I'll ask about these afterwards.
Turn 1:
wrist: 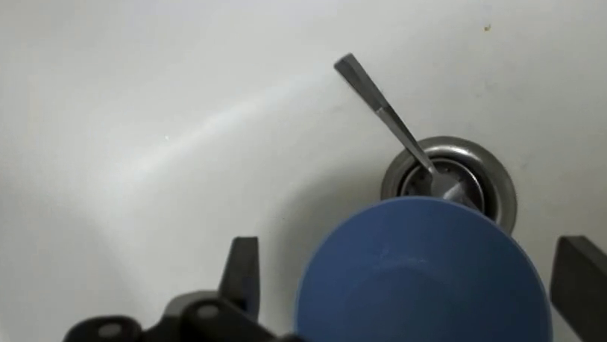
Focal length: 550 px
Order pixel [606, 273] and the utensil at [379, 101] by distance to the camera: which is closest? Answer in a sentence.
The nearer to the camera, of pixel [606, 273] and the utensil at [379, 101], is pixel [606, 273].
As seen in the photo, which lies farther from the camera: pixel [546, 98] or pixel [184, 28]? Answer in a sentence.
Looking at pixel [546, 98] and pixel [184, 28], the one further back is pixel [546, 98].
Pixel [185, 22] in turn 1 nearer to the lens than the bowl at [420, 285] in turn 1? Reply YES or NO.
YES
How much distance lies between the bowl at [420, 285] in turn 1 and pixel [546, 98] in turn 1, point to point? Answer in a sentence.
As the crow flies, the bowl at [420, 285] in turn 1 to pixel [546, 98] in turn 1 is 199 mm.
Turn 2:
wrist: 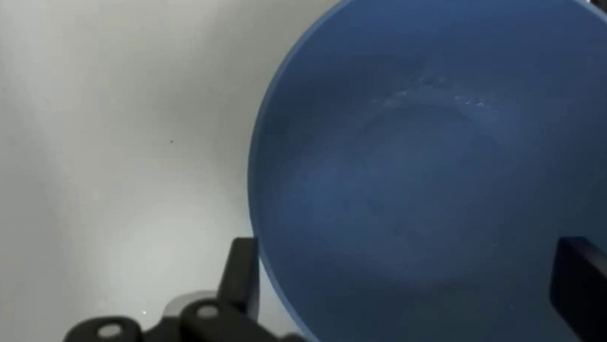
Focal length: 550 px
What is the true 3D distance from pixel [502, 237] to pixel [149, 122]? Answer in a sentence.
The distance separating pixel [502, 237] and pixel [149, 122] is roughly 180 mm.
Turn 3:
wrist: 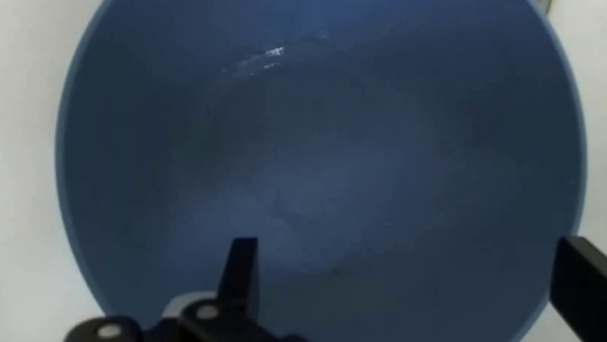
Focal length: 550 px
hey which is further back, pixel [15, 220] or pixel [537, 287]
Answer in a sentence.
As for pixel [15, 220] and pixel [537, 287], the farther away is pixel [15, 220].
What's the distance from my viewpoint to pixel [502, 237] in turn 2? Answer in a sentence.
Measured from the camera, pixel [502, 237] in turn 2 is 266 mm away.
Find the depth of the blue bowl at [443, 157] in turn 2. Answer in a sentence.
The image puts the blue bowl at [443, 157] in turn 2 at a depth of 270 mm.
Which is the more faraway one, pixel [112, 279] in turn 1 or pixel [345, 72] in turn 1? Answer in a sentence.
Out of pixel [112, 279] in turn 1 and pixel [345, 72] in turn 1, the one further from the camera is pixel [345, 72] in turn 1.
